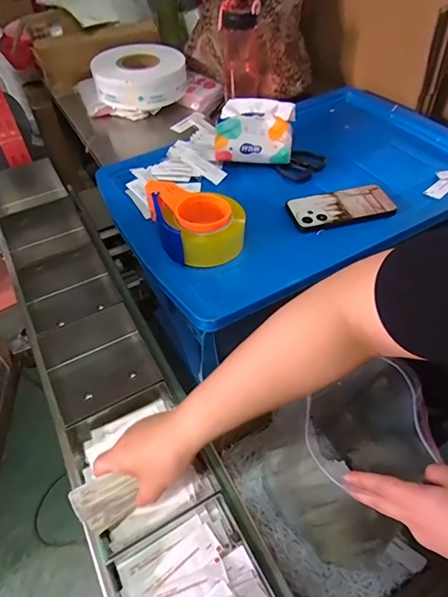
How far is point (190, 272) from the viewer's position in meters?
0.576

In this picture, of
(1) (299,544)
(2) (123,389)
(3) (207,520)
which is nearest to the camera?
(3) (207,520)

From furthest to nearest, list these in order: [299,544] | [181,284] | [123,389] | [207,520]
[299,544], [123,389], [181,284], [207,520]

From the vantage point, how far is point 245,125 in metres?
0.738

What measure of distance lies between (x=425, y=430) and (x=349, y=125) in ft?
2.283

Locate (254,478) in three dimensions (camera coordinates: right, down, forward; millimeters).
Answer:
(57, 339, 762)

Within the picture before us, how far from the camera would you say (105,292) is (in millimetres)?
754

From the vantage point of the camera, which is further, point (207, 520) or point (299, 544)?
point (299, 544)

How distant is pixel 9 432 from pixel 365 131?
1.009 m

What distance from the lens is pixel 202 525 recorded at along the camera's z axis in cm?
43.2

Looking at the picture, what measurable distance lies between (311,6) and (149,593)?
120.5 centimetres

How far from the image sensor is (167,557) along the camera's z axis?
418 mm

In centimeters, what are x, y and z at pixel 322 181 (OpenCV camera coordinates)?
(18.1, -21.5, 74.3)

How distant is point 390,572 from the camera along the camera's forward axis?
66.8cm

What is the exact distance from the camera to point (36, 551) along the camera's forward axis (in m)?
0.737

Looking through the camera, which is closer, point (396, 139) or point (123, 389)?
point (123, 389)

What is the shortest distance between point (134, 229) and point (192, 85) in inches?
22.41

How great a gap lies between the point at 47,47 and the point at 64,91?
10.7 centimetres

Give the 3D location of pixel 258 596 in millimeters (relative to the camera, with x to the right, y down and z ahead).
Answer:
(33, 289, 392)

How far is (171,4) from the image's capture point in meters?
1.128

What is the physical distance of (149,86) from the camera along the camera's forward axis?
0.906 meters

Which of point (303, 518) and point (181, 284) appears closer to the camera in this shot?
point (181, 284)

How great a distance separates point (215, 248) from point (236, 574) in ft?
1.289
